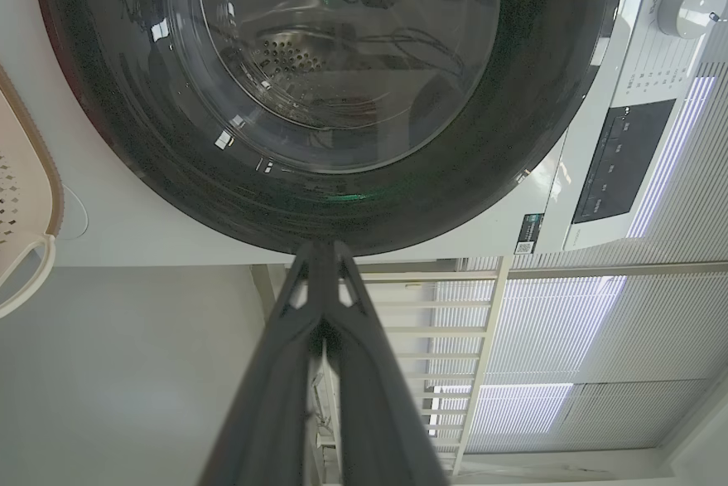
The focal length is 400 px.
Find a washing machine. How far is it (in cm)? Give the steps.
Position in the image: (344, 55)
Edge pixels: (66, 78), (695, 78)
Span in the image = 695 − 66 = 629 px
True span ≈ 62.3 cm
Depth = focal length × true span / span in the image = 400 × 62.3 / 629 = 39.6 cm
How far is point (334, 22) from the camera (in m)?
0.407
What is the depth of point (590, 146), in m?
0.447
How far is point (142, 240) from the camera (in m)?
0.539
